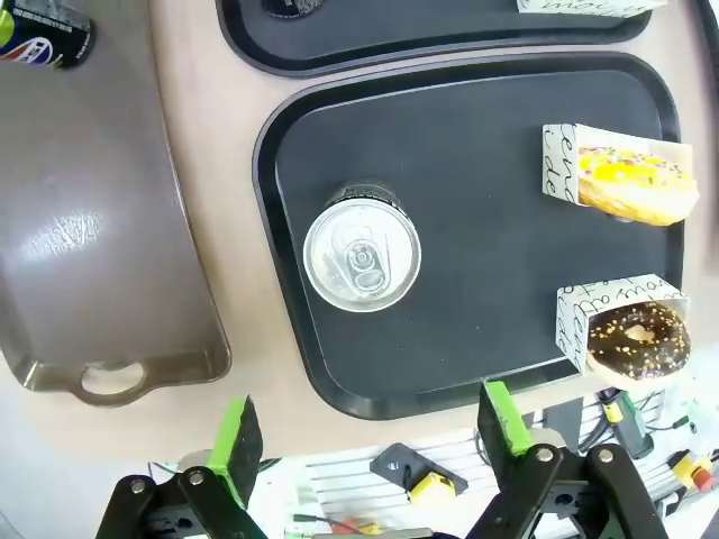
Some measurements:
(1) What's the range from the camera to the white paper at [580, 302]? I need it in millimeters. Digits only.
Solution: 279
(2) How wide do my fingers need to spread to hold the can at [363, 252]? I need it in millimeters. Digits only.
Solution: 53
(3) Tell me how far into the scene the can at [363, 252] sits, measured from the camera. I need it in millimeters. Digits only.
Solution: 178
